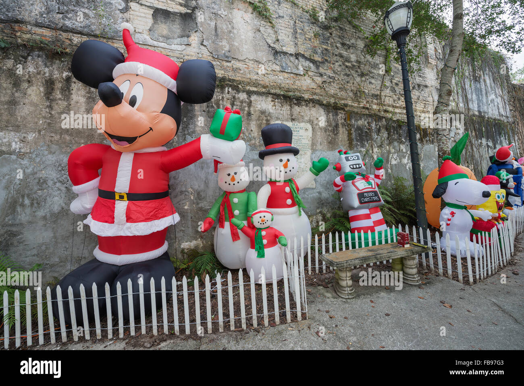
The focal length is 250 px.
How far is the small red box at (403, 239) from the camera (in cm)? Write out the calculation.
Opposite edges: (403, 231), (403, 247)
Physical size: about 23.7 cm
Apparent size = 247 - 231 = 16 px
Distance = focal length * physical size / apparent size = 250 * 23.7 / 16 = 370.3 cm
